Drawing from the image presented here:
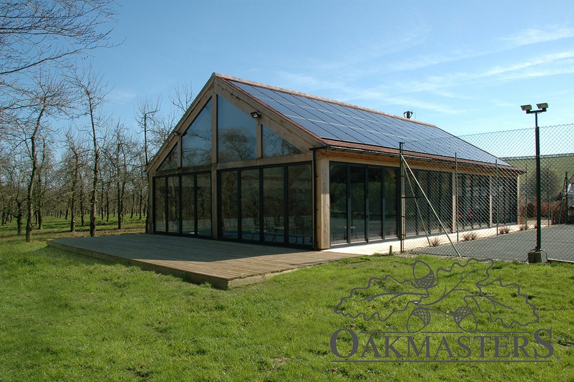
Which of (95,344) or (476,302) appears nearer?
(95,344)

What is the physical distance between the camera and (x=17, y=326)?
5.00 m

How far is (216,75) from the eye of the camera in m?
14.0

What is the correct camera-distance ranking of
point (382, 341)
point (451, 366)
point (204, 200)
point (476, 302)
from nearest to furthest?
point (451, 366), point (382, 341), point (476, 302), point (204, 200)

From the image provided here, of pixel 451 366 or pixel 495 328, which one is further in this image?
pixel 495 328

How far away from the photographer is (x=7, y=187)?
29.8m

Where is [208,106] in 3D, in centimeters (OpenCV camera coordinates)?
(-285, -307, 1473)

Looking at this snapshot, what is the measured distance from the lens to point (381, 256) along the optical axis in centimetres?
890

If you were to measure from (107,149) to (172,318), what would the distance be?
22.8 metres

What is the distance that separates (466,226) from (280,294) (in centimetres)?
1182

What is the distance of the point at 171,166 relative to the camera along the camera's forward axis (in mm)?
16562

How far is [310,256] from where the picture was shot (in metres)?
9.46

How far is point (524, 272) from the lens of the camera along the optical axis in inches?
253

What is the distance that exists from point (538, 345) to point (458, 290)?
1.84 metres

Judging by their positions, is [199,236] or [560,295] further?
[199,236]

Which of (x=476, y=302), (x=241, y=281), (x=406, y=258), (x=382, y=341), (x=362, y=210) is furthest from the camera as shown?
(x=362, y=210)

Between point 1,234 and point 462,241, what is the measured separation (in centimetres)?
2625

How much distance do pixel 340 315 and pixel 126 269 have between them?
224 inches

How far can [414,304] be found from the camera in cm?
510

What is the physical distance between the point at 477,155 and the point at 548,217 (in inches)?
145

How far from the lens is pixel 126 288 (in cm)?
699

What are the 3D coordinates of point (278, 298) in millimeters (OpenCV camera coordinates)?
(-127, 1558, 5879)

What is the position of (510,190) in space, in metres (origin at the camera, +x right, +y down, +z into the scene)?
(9.68, -0.03, 17.59)
